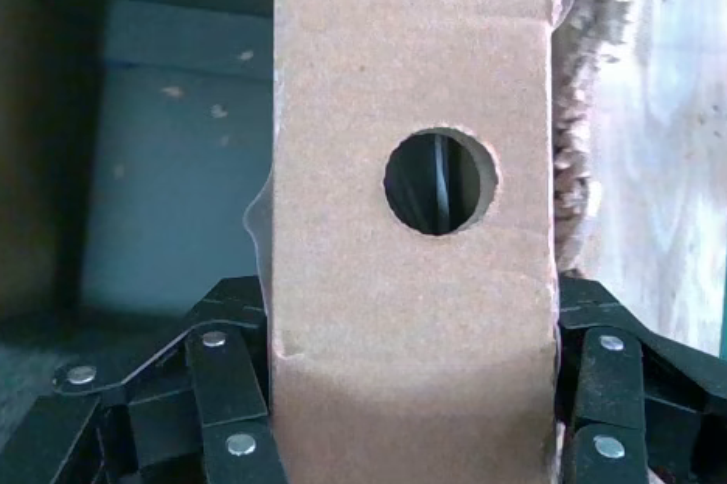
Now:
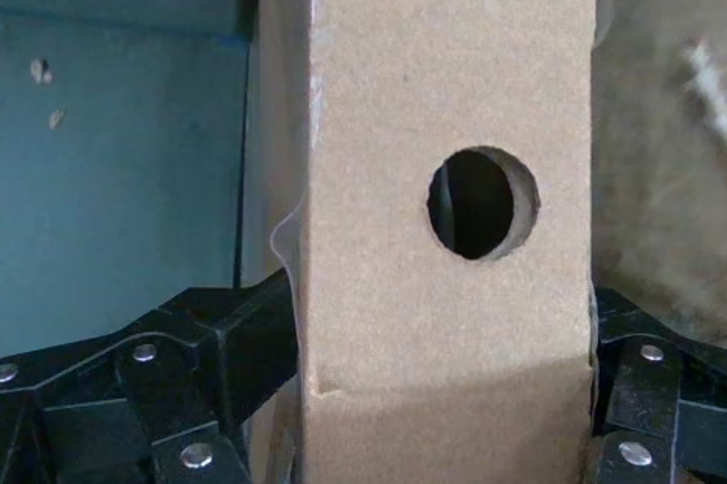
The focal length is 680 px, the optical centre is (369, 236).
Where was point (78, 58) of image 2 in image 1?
[243, 103]
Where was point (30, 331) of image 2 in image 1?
[199, 280]
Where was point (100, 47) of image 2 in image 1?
[257, 96]
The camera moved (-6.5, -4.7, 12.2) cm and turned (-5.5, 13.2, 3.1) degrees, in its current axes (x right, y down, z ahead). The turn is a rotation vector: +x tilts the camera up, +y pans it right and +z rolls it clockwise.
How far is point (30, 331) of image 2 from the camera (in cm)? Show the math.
Same point in image 1: (199, 280)
Lens distortion: small
Without the rotation = (199, 280) rotated by (5.5, -13.2, -3.1) degrees = (21, 230)
Shift in y = 230 - 331 = -101 px
Pixels from centre = 230 - 236 = -6 px
Depth = (focal length * move down - pixels from centre * move ahead) / shift = (680 * (-4.7) - (-6) * 12.2) / (-101) = (-3196 - (-73.2)) / (-101) = -3122.8 / (-101) = 30.9 cm
